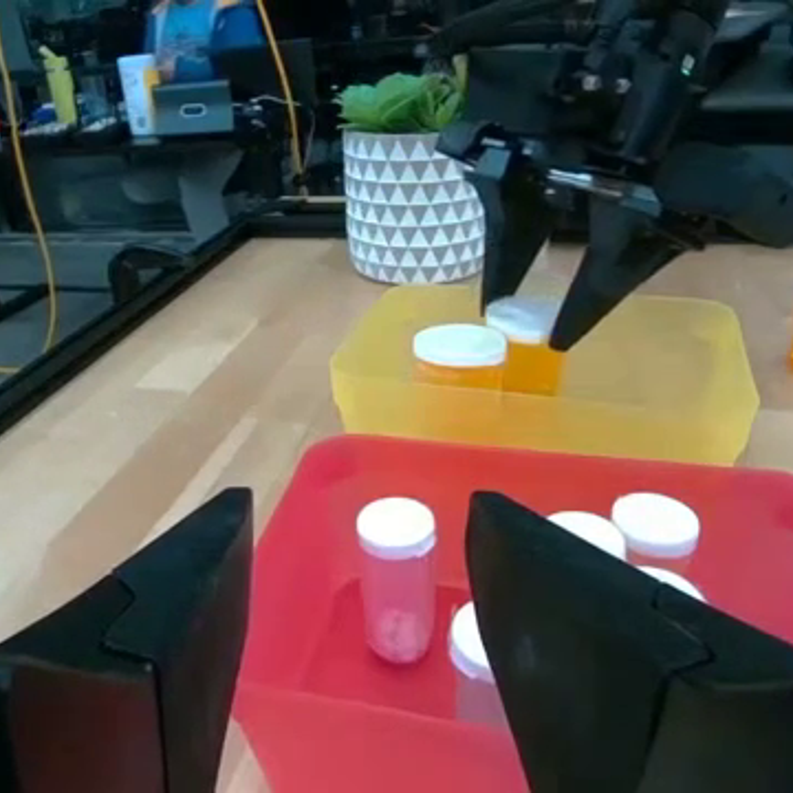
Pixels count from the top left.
[request] Work out how far left or right the white cap at (393, 518) is from the claw. Reply in plain English.
[reply] About 2.2 cm right.
[request] teleop check: sideways distance from claw to the yellow bin at (681, 340)? Reply in plain English.
[reply] Around 19.5 cm right.
[request] Report the distance the yellow bin at (681, 340) lies ahead of the fingertips along the gripper's heading. Reply in plain English.
[reply] Something like 27.5 cm.
[request] Along the gripper's pointing direction, how far is the fingertip plane from the white cap at (393, 518)? Reply in plain English.
[reply] Approx. 12.2 cm.
